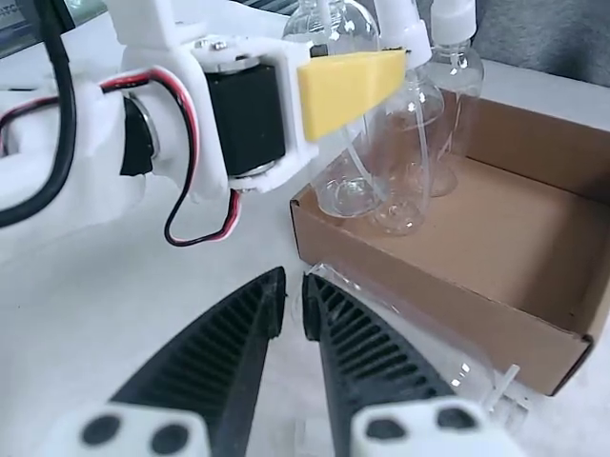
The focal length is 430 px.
I'd like to know which is nearer the camera: the box at [534, 333] or pixel [376, 294]. The box at [534, 333].
please estimate depth for pixel [511, 19]
I need it in cm. Approximately 41.5 cm.
Of pixel [17, 43] and pixel [264, 202], which is a longer way from the camera? Pixel [17, 43].
Is distance camera to pixel [491, 213] smaller than 60 cm? Yes.
Not the pixel distance, the real one: how far is pixel [491, 213] from the box at [534, 333]? I need it in cm. Approximately 14.7 cm.
